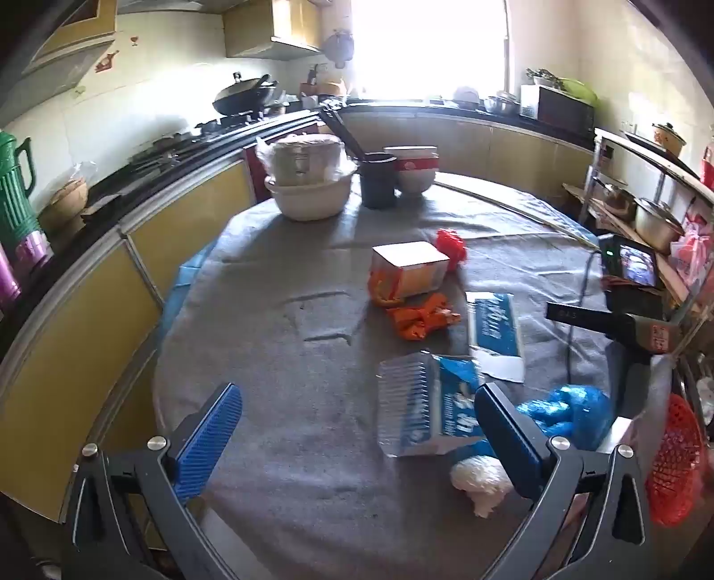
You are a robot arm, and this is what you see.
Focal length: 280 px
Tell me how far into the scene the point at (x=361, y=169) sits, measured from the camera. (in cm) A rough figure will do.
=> 49 centimetres.
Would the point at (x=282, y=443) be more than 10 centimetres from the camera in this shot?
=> Yes.
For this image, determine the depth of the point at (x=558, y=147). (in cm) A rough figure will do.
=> 105 centimetres.
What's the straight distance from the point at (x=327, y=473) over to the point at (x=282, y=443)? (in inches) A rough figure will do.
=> 2 inches.
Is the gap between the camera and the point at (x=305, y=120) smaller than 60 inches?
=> Yes.
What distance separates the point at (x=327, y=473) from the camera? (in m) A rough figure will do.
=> 0.19 metres.
